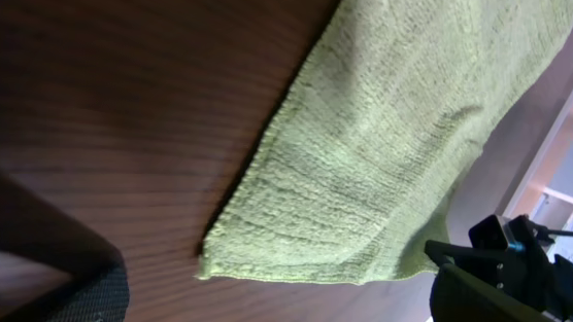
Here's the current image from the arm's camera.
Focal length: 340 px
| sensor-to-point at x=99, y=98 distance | 72 millimetres |
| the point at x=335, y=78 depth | 132 millimetres |
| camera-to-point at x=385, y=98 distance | 164 millimetres |
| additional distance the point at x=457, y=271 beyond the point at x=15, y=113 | 26 millimetres |
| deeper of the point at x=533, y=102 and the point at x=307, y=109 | the point at x=533, y=102 |
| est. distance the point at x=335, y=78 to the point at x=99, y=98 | 87 millimetres |
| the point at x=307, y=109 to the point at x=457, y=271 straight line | 72 millimetres |
